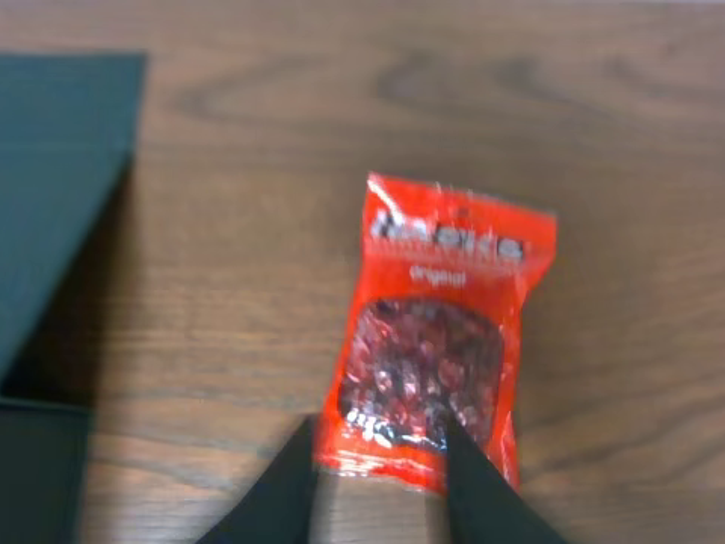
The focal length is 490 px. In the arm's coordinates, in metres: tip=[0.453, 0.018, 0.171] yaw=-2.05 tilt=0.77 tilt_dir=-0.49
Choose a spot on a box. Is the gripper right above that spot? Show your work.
Box: pixel (17, 121)
Spot straight below the gripper: (368, 447)
Error right in the picture ≈ -0.238 m
Error up in the picture ≈ 0.202 m
Picture right, in the arm's axes = (cos(yaw), sin(yaw)) = (cos(-2.05), sin(-2.05)) = (-0.461, -0.887)
Picture up, in the arm's axes = (-sin(yaw), cos(yaw)) = (0.887, -0.461)
Move = error right × picture right + error up × picture up = -0.238 × (-0.461, -0.887) + 0.202 × (0.887, -0.461) = (0.289, 0.118) m
New position = tip + move = (0.453, 0.018) + (0.289, 0.118) = (0.742, 0.136) m
Length of the move = √(0.289² + 0.118²) = 0.312 m
Lined up (within 0.02 m)? 0.312 ≥ 0.02, so no
